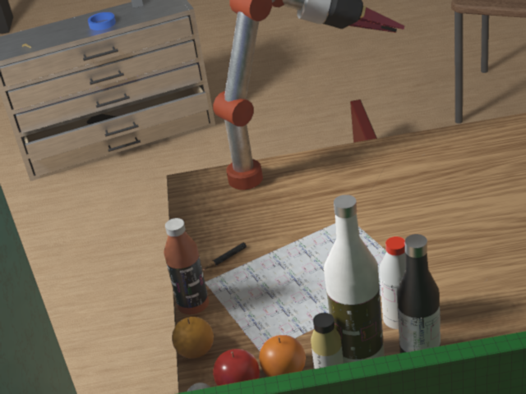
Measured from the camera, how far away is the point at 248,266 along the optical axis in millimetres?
1583

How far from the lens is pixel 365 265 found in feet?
4.04

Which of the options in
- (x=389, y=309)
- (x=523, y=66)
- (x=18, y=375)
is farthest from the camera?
(x=523, y=66)

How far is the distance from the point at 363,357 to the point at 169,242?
1.169 ft

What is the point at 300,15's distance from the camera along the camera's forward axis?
73.48 inches

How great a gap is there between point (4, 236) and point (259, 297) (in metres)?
0.59

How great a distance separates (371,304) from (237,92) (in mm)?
569

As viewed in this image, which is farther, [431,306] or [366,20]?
[366,20]

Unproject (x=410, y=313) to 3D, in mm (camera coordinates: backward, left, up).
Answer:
(-1264, -207, -164)

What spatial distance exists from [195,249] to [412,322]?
0.38m

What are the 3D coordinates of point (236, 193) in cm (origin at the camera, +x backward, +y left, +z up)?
(-176.8, 5.2, 0.7)

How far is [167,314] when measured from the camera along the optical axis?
8.554ft

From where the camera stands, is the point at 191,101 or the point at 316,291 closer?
the point at 316,291

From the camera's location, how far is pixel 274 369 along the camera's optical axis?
4.332ft

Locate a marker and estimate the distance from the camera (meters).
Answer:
(227, 255), 1.599 meters

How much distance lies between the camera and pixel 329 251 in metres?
1.59

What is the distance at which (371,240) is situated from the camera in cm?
159.8

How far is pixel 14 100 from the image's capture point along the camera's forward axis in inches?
121.61
